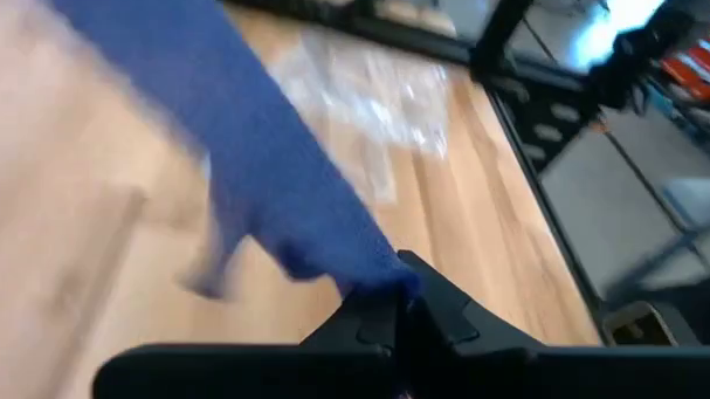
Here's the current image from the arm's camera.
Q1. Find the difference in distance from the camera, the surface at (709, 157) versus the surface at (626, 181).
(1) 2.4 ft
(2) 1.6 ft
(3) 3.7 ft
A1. (2) 1.6 ft

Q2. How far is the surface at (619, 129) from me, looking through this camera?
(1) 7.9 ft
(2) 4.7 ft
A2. (1) 7.9 ft

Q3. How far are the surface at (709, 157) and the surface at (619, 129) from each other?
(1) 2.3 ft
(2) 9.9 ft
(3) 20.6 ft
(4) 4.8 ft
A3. (1) 2.3 ft

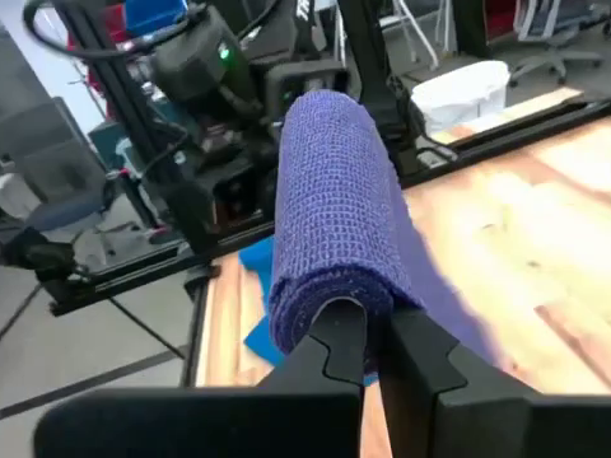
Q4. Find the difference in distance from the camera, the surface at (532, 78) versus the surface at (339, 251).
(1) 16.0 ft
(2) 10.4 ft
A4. (2) 10.4 ft

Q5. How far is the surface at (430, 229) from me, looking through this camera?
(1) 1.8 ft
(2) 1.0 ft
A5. (1) 1.8 ft

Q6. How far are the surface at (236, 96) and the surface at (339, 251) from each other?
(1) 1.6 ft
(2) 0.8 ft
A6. (2) 0.8 ft

